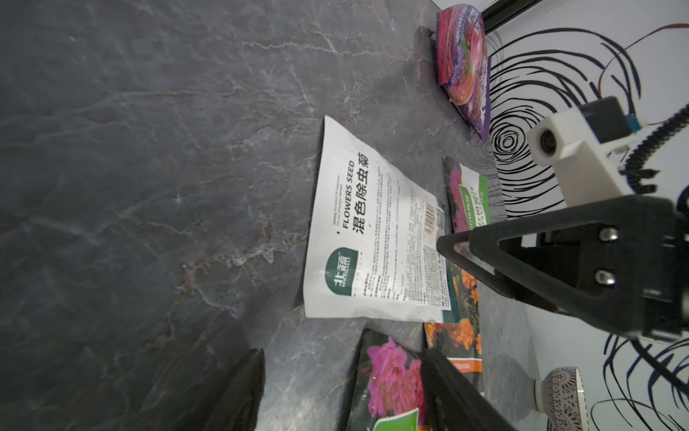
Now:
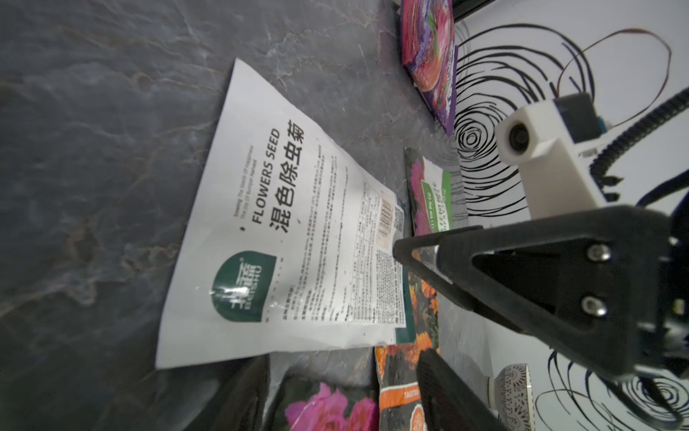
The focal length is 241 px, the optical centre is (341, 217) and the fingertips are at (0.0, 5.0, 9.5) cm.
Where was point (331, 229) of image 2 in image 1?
[390, 230]
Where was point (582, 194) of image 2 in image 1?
[611, 188]
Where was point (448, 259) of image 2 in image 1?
[478, 245]
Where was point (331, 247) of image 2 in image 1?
[391, 244]
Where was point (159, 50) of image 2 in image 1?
[291, 112]
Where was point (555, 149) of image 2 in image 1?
[582, 150]
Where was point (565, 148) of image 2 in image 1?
[591, 148]
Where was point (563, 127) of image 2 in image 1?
[589, 130]
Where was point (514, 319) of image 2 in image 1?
[534, 289]
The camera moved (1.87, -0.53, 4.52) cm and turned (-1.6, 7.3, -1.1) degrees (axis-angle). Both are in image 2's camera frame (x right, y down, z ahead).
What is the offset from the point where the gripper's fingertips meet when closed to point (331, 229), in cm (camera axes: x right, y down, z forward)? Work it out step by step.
In image 1: (390, 230)
Lens distortion: small
Without the rotation = (390, 230) rotated by (1.6, -7.3, 1.1) degrees = (358, 224)
Parallax in x = 358 − 331 = 27 px
Pixels from centre = 358 − 341 = 17 px
Depth = (focal length × move right − pixels from centre × move ahead) / parallax = (241 × 1.87 − 17 × 4.52) / 27 = (450.67 − 76.84) / 27 = 373.83 / 27 = 13.8 cm
Right of the camera = (x − centre x) × depth / focal length = (331 − 341) × 13.8 / 241 = -0.6 cm
Down from the camera = (y − centre y) × depth / focal length = (229 − 217) × 13.8 / 241 = 0.7 cm
Offset = (right, down, depth) − fingertips = (-0.6, 0.7, 13.8) − (0.0, 5.0, 9.5) = (-0.6, -4.3, 4.3) cm
Is that point where the fingertips would close? no
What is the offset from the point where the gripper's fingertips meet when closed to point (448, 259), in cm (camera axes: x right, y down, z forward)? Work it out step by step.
In image 1: (478, 245)
Lens distortion: small
Without the rotation = (478, 245) rotated by (1.6, -7.3, 1.1) degrees = (439, 239)
Parallax in y = 239 − 259 = -20 px
Pixels from centre = 239 − 217 = 22 px
Depth = (focal length × move down − pixels from centre × move ahead) / parallax = (241 × (-0.53) − 22 × 4.52) / (-20) = (-127.73 − 99.44) / (-20) = -227.17 / (-20) = 11.4 cm
Right of the camera ≈ 5.0 cm
Down from the camera ≈ 1.8 cm
Offset = (right, down, depth) − fingertips = (5.0, 1.8, 11.4) − (0.0, 5.0, 9.5) = (5.0, -3.2, 1.9) cm
Is that point where the fingertips would close? no
